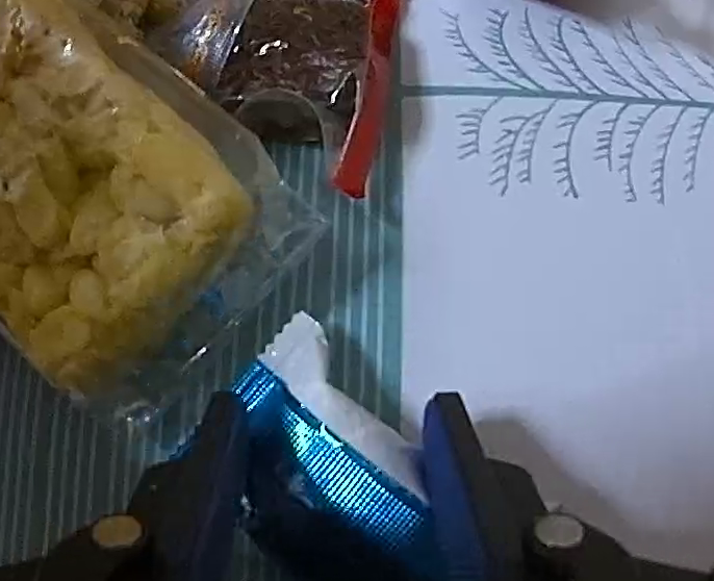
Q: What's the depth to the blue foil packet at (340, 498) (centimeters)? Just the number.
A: 11
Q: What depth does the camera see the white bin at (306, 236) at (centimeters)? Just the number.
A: Not in frame
